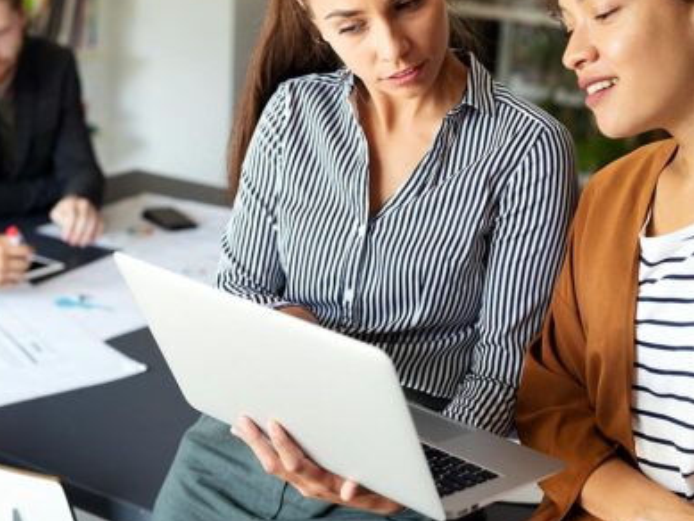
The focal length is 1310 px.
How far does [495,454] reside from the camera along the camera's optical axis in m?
1.41

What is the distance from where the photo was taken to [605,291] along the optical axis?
1366 mm

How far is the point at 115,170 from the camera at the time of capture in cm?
503

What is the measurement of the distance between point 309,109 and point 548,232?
0.35 meters

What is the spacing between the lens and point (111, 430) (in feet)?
5.98

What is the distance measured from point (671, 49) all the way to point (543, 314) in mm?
412

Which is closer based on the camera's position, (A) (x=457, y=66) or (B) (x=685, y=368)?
(B) (x=685, y=368)

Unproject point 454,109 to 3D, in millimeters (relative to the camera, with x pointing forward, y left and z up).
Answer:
(1574, -128, 181)

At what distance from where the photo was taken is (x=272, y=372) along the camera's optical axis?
130 centimetres

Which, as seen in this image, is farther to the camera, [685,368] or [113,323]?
[113,323]

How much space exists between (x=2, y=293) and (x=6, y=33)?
0.76 metres

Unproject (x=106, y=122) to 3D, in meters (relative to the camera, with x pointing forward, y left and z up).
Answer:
(5.04, 0.94, 0.54)

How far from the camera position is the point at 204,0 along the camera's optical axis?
185 inches

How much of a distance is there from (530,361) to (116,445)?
2.02 feet

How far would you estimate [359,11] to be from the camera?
1.51 meters

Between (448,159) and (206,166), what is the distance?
343 centimetres

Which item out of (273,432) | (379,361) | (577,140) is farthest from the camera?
(577,140)

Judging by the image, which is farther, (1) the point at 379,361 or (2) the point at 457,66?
(2) the point at 457,66

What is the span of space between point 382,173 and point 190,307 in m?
0.37

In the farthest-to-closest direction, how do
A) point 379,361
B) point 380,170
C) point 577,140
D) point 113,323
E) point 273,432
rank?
1. point 577,140
2. point 113,323
3. point 380,170
4. point 273,432
5. point 379,361

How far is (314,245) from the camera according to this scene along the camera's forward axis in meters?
1.63

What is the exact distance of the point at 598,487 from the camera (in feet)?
4.40

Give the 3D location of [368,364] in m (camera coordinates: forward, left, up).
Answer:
(1.16, -0.02, -0.09)
